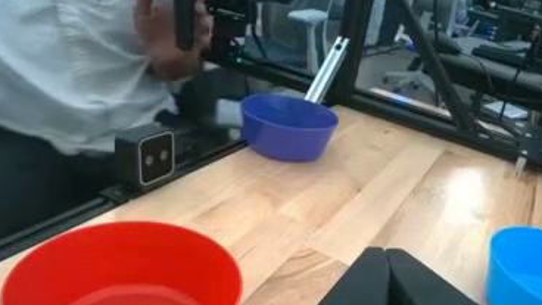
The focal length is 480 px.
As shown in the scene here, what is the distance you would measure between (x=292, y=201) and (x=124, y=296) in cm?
19.9

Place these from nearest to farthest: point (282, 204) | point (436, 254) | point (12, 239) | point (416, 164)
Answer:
point (12, 239) < point (436, 254) < point (282, 204) < point (416, 164)

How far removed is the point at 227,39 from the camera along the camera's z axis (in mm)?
898

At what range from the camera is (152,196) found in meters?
0.445

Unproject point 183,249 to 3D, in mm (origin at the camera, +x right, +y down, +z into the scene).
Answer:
(-55, 63, 319)

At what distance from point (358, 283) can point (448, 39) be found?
1.230 meters

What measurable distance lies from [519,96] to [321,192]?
762mm

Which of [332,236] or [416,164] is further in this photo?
[416,164]

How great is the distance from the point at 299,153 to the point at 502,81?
2.374ft

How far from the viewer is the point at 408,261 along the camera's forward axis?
0.093 metres

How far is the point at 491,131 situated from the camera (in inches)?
28.56

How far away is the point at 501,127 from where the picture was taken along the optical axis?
2.527ft

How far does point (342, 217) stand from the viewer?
0.457 metres

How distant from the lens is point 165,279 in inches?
12.73

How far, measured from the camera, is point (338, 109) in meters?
0.780

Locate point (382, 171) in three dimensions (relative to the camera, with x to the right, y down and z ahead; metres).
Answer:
(0.137, 0.023, 0.575)

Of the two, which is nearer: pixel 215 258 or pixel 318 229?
pixel 215 258

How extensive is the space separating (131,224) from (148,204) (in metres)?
0.115

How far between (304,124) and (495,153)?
31.1cm

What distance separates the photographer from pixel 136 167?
434 mm

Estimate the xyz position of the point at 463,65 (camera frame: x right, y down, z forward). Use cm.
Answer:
(46.1, -21.0, 110.7)

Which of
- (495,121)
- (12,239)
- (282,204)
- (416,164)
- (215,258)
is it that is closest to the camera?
(215,258)

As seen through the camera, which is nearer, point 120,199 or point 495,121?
point 120,199
